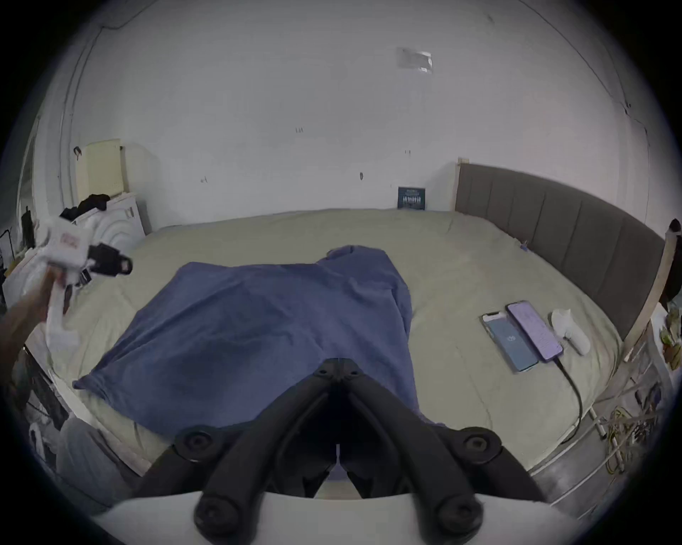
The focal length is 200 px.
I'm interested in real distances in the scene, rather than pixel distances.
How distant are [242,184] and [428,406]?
1291 millimetres

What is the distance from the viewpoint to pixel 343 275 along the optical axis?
17.59 inches

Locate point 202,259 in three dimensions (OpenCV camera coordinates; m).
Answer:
(-0.460, -0.045, 0.567)

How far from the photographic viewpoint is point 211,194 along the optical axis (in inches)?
41.25

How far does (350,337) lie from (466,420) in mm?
216

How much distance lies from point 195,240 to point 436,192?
1.349 metres

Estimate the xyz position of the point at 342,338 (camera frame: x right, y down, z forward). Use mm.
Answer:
(3, 106, 314)

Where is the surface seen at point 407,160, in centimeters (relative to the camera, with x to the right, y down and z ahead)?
(38.5, -65.4, 101.4)

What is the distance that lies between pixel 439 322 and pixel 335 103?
3.772 ft

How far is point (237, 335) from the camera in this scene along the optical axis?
312mm

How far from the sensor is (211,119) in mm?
806

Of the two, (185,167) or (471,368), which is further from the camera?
(185,167)

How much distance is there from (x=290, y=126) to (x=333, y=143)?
258mm

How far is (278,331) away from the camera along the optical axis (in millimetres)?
324

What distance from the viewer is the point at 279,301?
1.265 feet

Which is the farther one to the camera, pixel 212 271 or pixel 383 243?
pixel 383 243

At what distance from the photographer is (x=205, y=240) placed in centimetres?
74.4

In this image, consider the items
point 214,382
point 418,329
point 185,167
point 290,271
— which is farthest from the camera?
point 185,167

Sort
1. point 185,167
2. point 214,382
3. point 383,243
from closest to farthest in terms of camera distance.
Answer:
point 214,382 < point 383,243 < point 185,167

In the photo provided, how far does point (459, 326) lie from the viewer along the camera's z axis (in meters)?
0.321

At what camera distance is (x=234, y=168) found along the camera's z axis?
98.3 cm

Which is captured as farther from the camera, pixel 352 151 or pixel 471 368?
pixel 352 151

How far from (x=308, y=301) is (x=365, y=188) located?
915 mm
